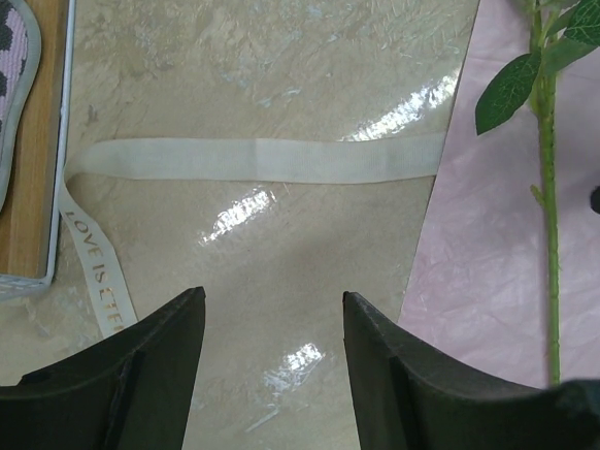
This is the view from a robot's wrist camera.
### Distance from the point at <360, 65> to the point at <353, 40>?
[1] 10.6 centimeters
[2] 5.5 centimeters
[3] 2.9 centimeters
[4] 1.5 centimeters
4

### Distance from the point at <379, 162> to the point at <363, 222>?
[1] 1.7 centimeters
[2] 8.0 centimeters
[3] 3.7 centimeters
3

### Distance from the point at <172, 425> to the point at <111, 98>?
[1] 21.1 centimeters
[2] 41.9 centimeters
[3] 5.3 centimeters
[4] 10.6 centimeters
1

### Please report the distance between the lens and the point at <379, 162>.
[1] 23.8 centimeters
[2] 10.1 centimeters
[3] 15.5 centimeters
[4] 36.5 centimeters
1

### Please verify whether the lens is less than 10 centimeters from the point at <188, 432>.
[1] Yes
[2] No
2

